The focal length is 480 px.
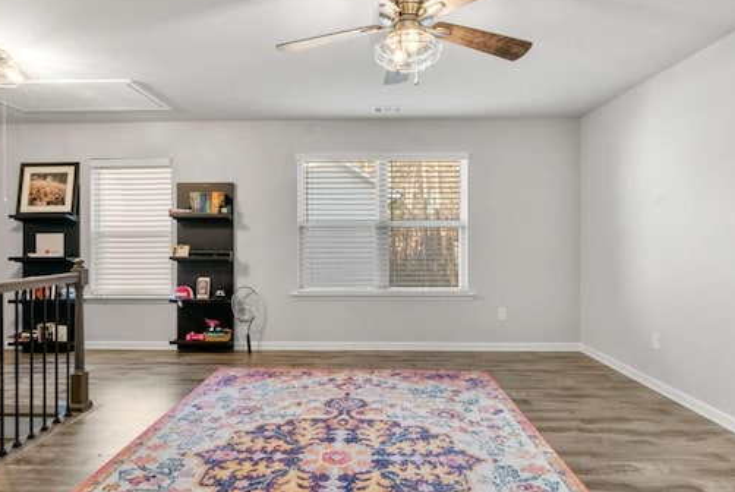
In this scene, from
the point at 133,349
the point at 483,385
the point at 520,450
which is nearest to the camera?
the point at 520,450

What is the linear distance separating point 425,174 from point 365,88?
143 centimetres

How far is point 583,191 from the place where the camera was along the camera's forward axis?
5061 millimetres

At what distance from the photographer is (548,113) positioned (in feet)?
16.0

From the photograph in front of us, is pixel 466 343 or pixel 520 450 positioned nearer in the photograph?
pixel 520 450

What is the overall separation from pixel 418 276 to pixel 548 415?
220 centimetres

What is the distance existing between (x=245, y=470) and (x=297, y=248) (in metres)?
2.96

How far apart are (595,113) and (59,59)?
465 centimetres

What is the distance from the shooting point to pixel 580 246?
5.13 m

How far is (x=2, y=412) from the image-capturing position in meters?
2.75

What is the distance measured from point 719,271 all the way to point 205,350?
4.52m

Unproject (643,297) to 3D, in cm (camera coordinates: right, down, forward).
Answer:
(228, 43, 402)

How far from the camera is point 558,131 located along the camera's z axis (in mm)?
5104

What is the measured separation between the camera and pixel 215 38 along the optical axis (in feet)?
9.91

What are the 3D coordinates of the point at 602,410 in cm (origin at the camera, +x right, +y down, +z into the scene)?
(163, 114, 336)

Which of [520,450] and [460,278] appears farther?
[460,278]

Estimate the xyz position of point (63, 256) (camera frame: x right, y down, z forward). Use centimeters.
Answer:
(-324, 12, 501)

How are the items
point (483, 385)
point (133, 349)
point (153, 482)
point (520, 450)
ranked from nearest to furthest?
point (153, 482) → point (520, 450) → point (483, 385) → point (133, 349)

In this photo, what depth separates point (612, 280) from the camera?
451cm

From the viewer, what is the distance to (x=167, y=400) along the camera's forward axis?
3.50 m

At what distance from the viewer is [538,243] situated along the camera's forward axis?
513cm

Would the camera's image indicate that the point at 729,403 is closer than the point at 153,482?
No

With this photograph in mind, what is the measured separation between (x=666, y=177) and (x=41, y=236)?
19.6ft
